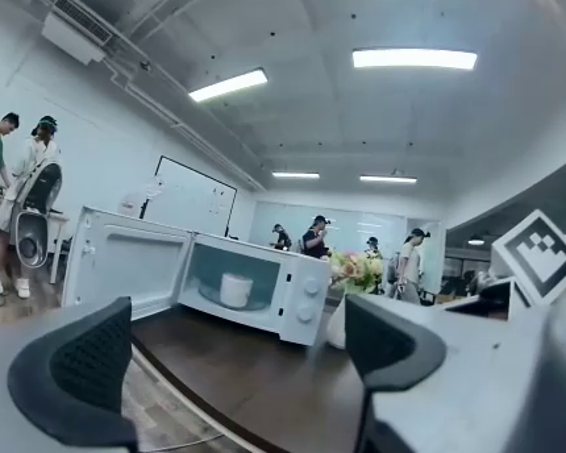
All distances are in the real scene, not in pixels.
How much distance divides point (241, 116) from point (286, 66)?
1.790 meters

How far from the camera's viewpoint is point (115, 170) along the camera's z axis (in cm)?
239.6

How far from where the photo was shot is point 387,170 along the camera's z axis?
5.201 metres

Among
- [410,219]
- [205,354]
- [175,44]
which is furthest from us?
[410,219]

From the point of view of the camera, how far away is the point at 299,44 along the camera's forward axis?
2.103 metres

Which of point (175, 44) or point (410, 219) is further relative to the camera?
point (410, 219)

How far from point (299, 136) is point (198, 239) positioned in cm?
457.9

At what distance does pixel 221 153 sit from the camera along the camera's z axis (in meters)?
3.934

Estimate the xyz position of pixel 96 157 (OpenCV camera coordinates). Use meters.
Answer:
(-2.778, -0.990, 2.072)

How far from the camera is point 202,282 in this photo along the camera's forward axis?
2.096 feet

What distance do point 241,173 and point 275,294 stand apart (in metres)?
4.638

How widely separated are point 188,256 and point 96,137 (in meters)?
3.170

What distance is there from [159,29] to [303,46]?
212.8 centimetres

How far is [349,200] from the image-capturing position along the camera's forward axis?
5444 millimetres

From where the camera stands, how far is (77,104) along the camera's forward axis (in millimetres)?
1560

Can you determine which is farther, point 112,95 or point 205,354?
point 112,95

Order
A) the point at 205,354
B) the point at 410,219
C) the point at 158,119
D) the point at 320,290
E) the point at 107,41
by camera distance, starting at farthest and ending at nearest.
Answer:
1. the point at 410,219
2. the point at 158,119
3. the point at 107,41
4. the point at 320,290
5. the point at 205,354

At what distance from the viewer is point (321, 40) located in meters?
1.998

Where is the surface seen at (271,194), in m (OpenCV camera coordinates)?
(-0.334, -0.997, 6.104)

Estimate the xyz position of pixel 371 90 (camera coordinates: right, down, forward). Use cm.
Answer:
(155.9, -217.6, 278.5)

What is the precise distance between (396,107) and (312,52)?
71.92 inches

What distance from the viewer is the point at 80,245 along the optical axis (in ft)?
0.755

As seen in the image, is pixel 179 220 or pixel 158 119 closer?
pixel 179 220
